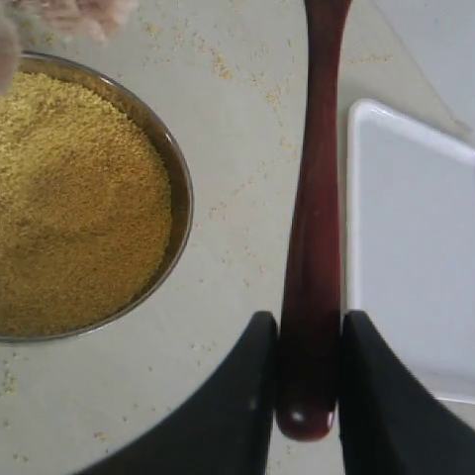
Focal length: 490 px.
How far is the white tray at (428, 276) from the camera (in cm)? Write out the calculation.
Physical span ≈ 27.3 cm
Opposite edges: (402, 114), (447, 399)
Span in pixels = √((447 - 402)² + (399 - 114)²) = 289 px
Distance = focal length · physical span / span in pixels = 490 · 27.3 / 289 = 46.3 cm
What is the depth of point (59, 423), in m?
0.251
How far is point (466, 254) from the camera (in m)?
0.483
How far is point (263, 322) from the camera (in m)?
0.108
